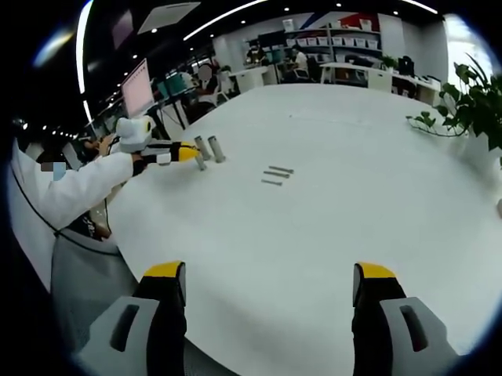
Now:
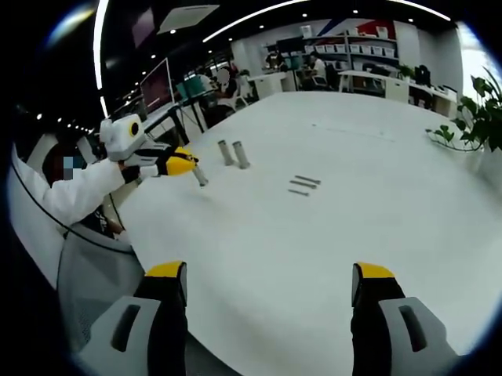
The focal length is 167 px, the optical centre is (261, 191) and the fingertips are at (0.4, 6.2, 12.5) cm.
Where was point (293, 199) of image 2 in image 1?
[266, 189]
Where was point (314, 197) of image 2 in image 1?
[288, 186]
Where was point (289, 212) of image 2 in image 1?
[263, 202]
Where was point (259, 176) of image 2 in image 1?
[234, 169]
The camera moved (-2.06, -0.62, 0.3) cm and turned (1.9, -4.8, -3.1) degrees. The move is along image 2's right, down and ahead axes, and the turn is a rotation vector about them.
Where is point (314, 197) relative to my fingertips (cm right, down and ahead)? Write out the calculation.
Same point in image 1: (288, 186)
Lens distortion: too large to triangulate
Depth by eye ~ 27.6 cm
Right of the camera ~ 9.1 cm
Down from the camera ~ 0.9 cm
From the fingertips = (right, down, depth) - fingertips = (9.1, 0.9, 27.6) - (0.4, 6.2, 12.5) = (8.7, -5.3, 15.1) cm
Is that point where the fingertips would close? no
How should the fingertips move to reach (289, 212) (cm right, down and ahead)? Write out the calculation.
Same point in image 1: (263, 202)
Lens distortion: too large to triangulate
Depth by eye ~ 26.5 cm
Right of the camera = (x - centre x) * depth / focal length = (289 - 261) * 26.5 / 167 = 4.4 cm
Down from the camera = (y - centre y) * depth / focal length = (212 - 191) * 26.5 / 167 = 3.3 cm
From the fingertips = (right, down, depth) - fingertips = (4.4, 3.3, 26.5) - (0.4, 6.2, 12.5) = (4.0, -2.9, 14.0) cm
Is that point where the fingertips would close? no
